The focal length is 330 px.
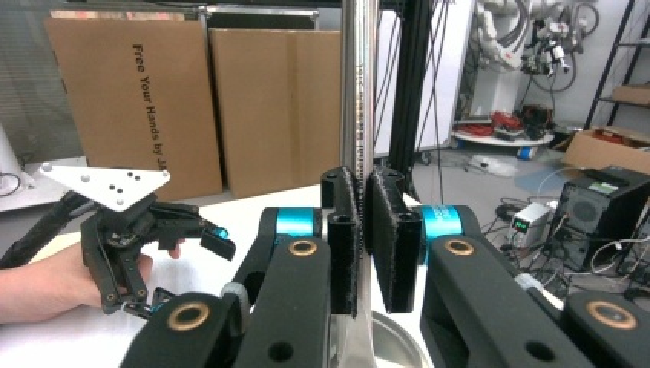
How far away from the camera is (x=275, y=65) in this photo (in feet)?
5.619

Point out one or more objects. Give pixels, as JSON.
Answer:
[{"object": "pole", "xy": [357, 92]}]

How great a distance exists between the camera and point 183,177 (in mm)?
1844

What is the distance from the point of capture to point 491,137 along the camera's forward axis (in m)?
2.644

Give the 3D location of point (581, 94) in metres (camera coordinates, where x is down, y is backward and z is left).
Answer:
(-0.733, -2.713, -2.111)

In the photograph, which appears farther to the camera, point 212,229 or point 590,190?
point 590,190

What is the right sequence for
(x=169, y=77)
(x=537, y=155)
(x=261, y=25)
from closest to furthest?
(x=169, y=77)
(x=261, y=25)
(x=537, y=155)

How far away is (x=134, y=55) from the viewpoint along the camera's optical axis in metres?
1.535

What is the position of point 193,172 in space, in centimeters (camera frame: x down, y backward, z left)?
(-6.2, -185.9, 73.0)

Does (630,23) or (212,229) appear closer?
(212,229)

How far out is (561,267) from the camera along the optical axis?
1429 mm

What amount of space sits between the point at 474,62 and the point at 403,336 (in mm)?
2892

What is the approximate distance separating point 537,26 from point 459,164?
1.246 metres

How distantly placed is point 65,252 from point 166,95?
1.534 metres

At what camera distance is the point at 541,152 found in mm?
2758

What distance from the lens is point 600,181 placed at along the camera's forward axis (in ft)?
4.466

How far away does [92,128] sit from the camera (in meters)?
1.578

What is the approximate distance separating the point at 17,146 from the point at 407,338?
296.3 centimetres
